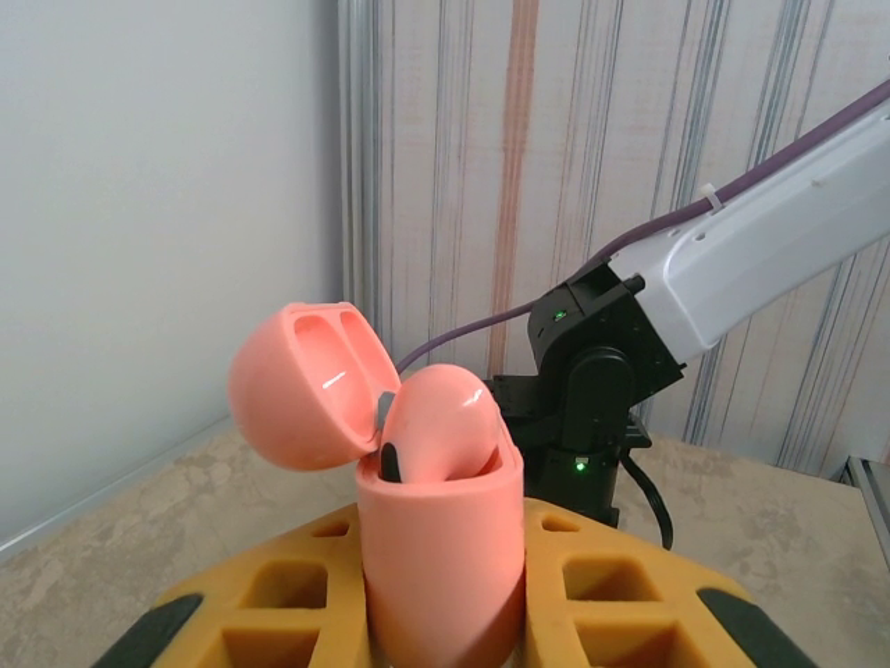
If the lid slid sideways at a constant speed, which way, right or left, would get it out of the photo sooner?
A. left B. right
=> A. left
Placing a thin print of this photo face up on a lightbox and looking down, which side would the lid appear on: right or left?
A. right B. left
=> B. left
